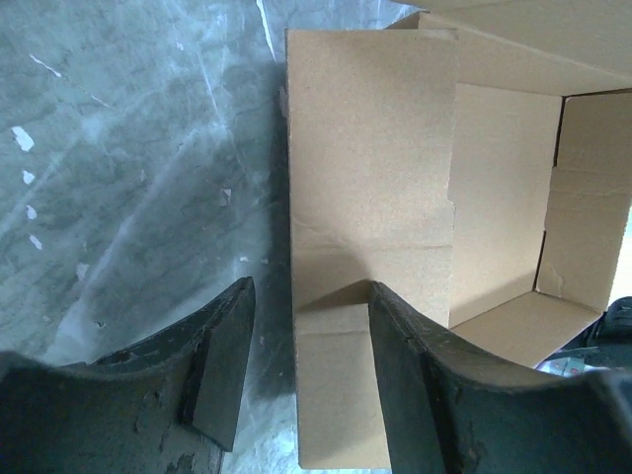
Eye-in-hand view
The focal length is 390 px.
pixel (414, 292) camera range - 15.0 cm
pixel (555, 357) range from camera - 50.9 cm
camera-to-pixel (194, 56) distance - 14.3 cm
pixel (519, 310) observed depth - 33.4 cm
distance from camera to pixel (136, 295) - 14.2 cm
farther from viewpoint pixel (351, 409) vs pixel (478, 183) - Pixel (478, 183)
